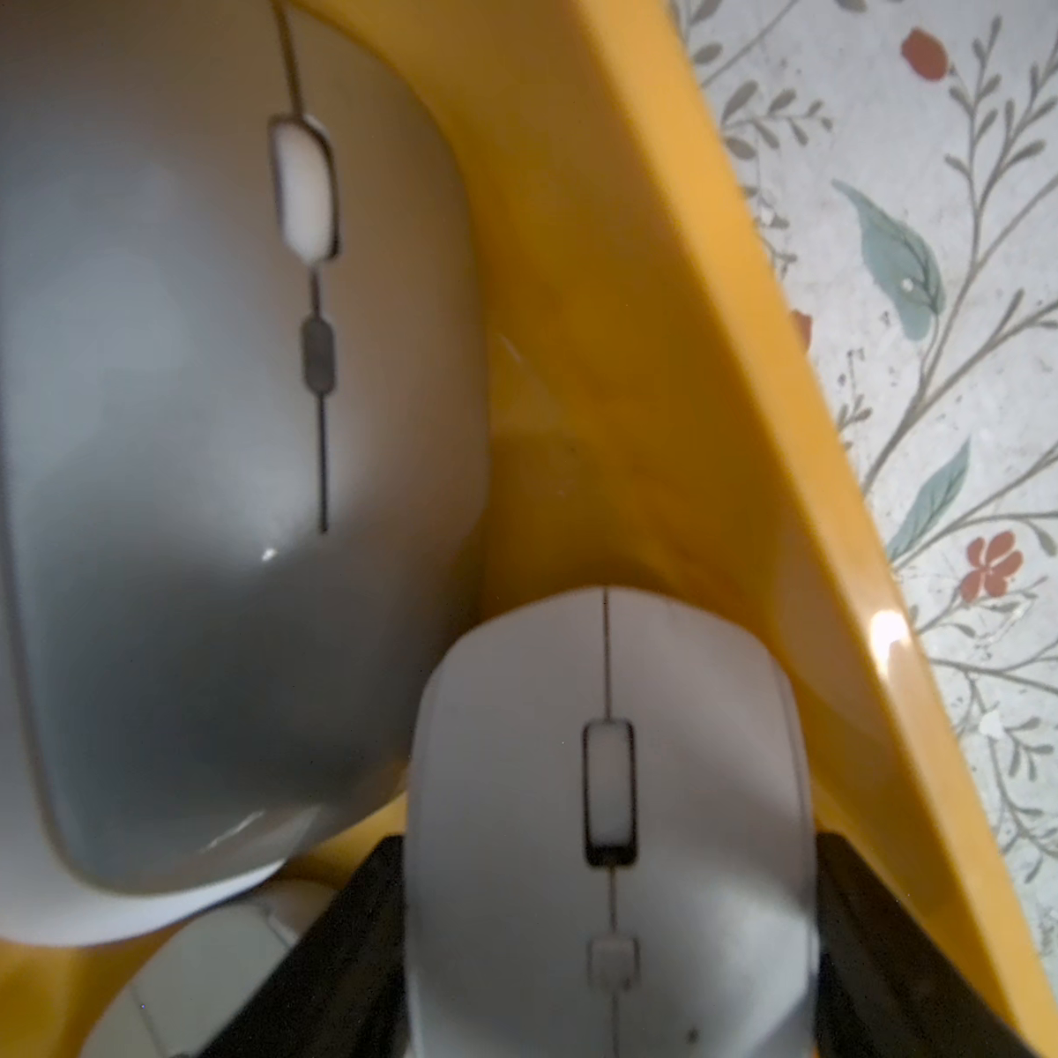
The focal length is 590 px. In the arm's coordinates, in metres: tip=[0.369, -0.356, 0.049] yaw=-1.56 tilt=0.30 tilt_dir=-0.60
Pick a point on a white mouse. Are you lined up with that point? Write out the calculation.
White mouse: at (614, 831)
Where the gripper would land: (603, 866)
Offset right in the picture ≈ -0.002 m
Offset up in the picture ≈ 0.019 m
Picture right, in the arm's axes = (cos(yaw), sin(yaw)) = (cos(-1.56), sin(-1.56)) = (0.011, -1.000)
Picture up, in the arm's axes = (-sin(yaw), cos(yaw)) = (1.000, 0.011)
Move = offset right × picture right + offset up × picture up = -0.002 × (0.011, -1.000) + 0.019 × (1.000, 0.011) = (0.019, 0.002) m
New position = tip + move = (0.369, -0.356) + (0.019, 0.002) = (0.388, -0.354) m
Distance to move = √(0.019² + 0.002²) = 0.019 m
Lined up (within 0.02 m)? 0.019 < 0.02, so yes
